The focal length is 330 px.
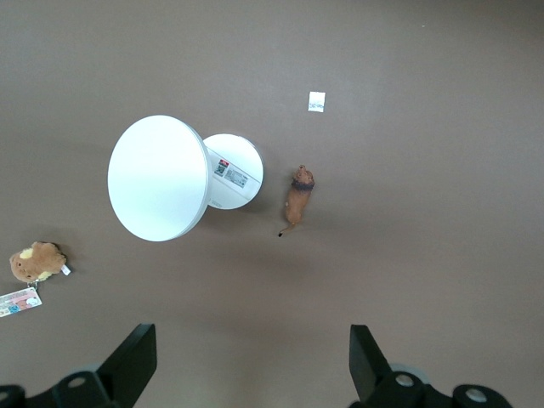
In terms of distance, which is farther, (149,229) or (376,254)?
(376,254)

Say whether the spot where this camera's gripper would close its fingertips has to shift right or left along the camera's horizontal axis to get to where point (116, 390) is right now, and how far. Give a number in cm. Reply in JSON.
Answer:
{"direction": "left", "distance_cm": 4.5}

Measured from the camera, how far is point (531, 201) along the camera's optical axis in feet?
1.80

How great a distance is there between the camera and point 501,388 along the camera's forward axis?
61.9cm

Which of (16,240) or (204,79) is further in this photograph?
(16,240)

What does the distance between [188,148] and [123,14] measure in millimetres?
357

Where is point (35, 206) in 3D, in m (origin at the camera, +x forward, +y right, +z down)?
(0.563, -0.413, -0.001)

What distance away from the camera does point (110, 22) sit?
1.643ft

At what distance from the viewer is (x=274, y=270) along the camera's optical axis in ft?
1.90

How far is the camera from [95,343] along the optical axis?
616 millimetres

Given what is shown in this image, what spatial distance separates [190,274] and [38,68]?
0.41 metres

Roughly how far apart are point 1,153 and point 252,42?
453 millimetres

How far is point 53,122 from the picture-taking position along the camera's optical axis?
20.99 inches

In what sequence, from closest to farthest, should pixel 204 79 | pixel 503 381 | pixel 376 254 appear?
pixel 204 79 < pixel 376 254 < pixel 503 381

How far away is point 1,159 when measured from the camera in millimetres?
547

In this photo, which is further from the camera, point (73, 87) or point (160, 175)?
point (73, 87)

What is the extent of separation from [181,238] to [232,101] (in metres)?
0.25

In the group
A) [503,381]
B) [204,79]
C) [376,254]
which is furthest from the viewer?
[503,381]

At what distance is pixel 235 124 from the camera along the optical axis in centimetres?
53.0

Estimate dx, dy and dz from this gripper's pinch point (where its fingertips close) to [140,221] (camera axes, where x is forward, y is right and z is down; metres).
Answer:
(0.142, -0.115, -0.049)

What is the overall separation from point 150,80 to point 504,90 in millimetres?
558

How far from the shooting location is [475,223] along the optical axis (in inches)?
21.92

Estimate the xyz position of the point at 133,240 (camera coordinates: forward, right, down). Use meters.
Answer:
(0.573, -0.247, 0.058)

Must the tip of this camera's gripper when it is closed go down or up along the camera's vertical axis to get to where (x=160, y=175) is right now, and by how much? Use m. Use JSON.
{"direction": "up", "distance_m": 0.091}

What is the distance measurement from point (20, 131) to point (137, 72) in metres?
0.22

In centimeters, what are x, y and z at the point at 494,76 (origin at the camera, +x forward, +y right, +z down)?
(50.8, 34.2, -20.4)

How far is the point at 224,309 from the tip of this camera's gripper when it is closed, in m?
0.46
